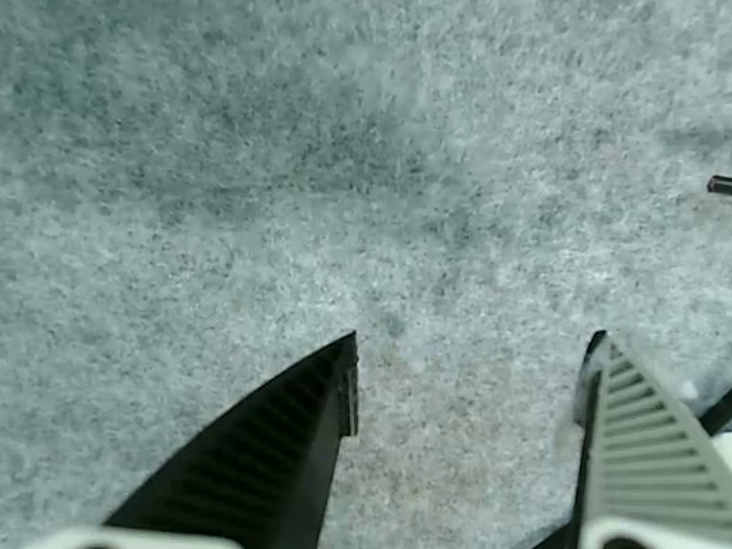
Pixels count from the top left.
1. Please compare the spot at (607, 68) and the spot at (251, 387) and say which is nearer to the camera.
the spot at (607, 68)
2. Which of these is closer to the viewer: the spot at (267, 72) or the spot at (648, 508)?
the spot at (648, 508)
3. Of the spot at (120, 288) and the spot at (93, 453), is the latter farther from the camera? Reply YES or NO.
YES
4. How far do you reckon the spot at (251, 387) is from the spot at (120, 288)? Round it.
4 centimetres
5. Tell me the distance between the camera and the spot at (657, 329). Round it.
15 centimetres
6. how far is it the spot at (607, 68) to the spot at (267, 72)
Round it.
7 centimetres
